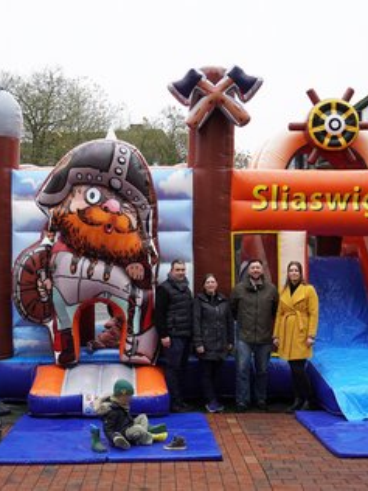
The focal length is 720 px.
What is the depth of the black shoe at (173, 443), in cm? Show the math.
Edge pixels: (163, 446), (186, 446)
Real size across the view ≈ 18.0 cm
Size in pixels = 186 − 163 = 23 px
Distance from the camera = focal length × real size ÷ size in pixels = 720 × 18.0 ÷ 23 = 563.5 cm
